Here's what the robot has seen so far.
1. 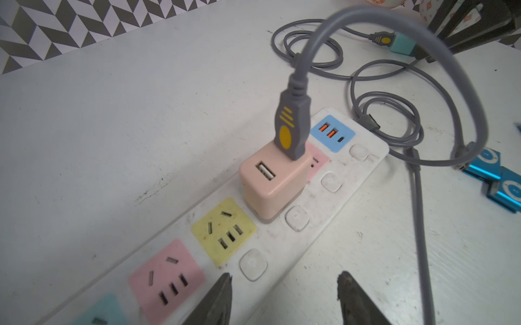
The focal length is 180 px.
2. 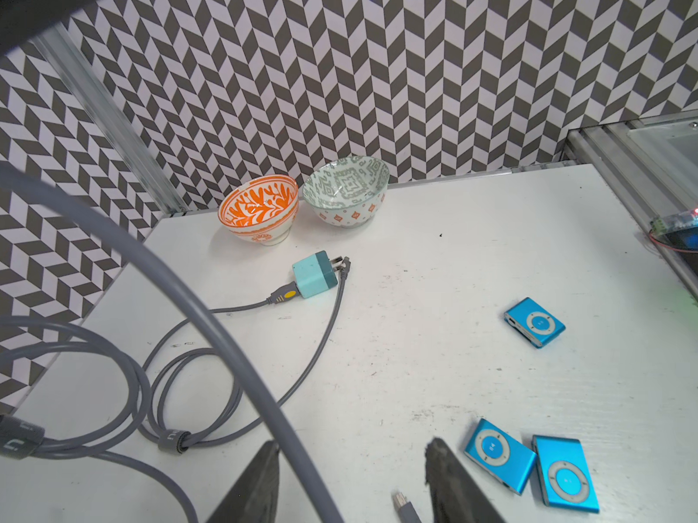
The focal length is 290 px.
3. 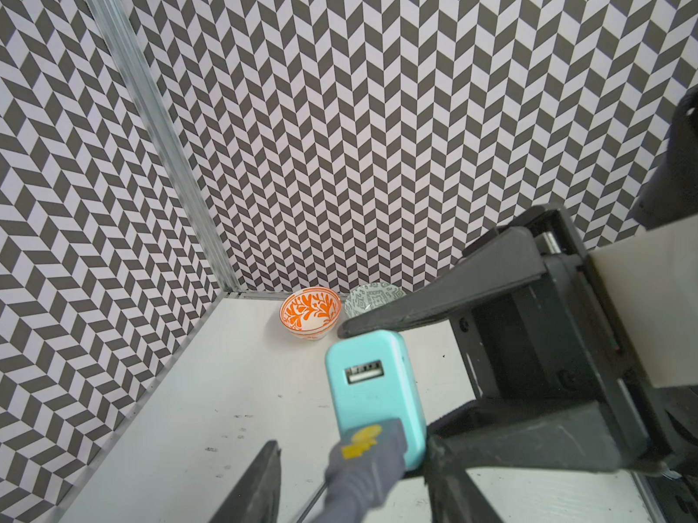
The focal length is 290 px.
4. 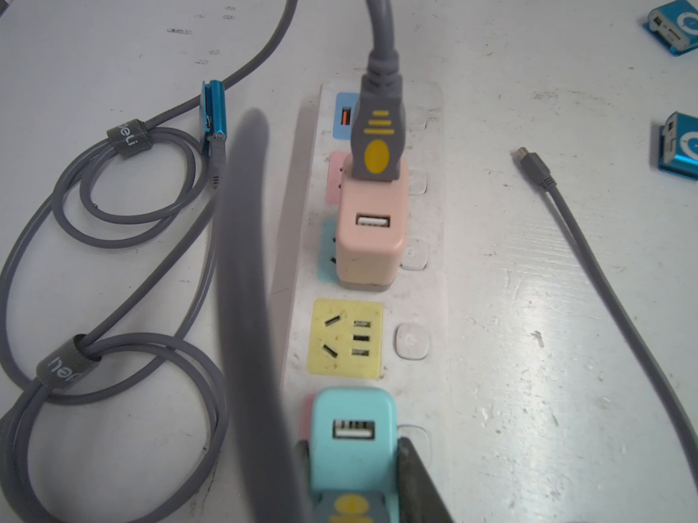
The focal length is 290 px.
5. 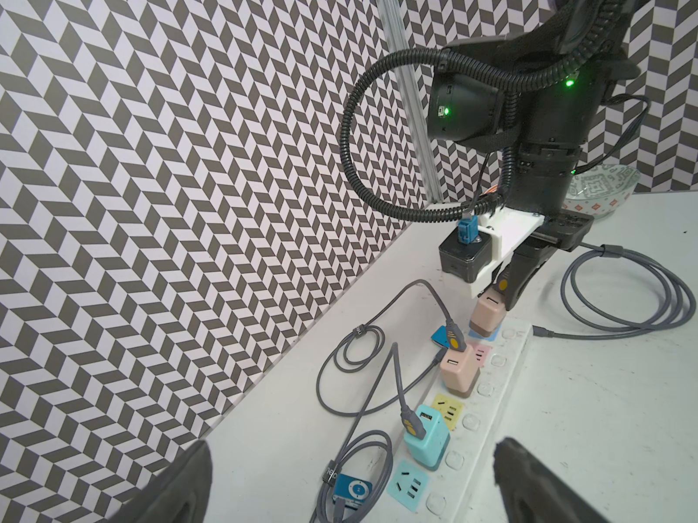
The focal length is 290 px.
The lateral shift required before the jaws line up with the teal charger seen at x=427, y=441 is 0.085 m right.
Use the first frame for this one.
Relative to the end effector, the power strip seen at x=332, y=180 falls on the right.
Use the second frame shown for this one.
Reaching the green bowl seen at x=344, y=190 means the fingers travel 0.010 m right, 0.005 m up and 0.379 m forward.
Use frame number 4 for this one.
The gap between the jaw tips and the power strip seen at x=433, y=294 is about 0.080 m.
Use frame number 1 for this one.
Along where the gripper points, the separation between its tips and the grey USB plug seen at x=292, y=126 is 0.028 m.
